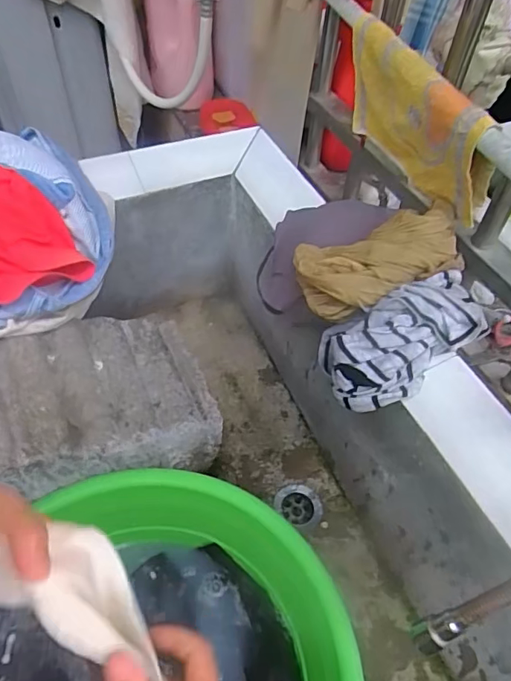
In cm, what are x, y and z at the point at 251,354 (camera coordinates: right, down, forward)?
(-0.7, 2.2, 79.6)

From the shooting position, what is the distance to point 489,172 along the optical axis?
0.463 meters

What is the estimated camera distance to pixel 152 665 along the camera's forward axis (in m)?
0.319

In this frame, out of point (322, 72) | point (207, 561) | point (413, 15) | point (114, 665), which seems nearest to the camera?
point (114, 665)

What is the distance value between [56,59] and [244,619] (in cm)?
102.6

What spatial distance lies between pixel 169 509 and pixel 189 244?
1.268 feet

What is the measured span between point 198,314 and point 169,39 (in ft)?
2.035

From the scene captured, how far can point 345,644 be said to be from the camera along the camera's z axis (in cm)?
44.9

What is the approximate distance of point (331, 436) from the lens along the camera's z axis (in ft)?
2.162

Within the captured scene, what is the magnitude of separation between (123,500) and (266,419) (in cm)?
26.2

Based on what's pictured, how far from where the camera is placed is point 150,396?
588mm

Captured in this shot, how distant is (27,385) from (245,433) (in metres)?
0.309

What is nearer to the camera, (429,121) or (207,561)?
(429,121)

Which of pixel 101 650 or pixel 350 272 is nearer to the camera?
pixel 101 650

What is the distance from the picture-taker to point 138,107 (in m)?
1.089

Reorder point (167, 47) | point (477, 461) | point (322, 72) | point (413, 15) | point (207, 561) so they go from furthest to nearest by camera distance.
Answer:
point (413, 15), point (167, 47), point (322, 72), point (207, 561), point (477, 461)

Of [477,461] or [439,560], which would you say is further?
[439,560]

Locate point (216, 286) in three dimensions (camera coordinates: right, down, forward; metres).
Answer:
(-0.064, -0.089, 0.839)

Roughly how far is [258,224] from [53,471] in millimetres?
397

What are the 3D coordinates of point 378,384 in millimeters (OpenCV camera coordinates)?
(111, 40, 460)

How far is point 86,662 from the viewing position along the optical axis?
11.63 inches

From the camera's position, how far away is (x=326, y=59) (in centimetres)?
84.7

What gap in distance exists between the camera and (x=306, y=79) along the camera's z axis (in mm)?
1011
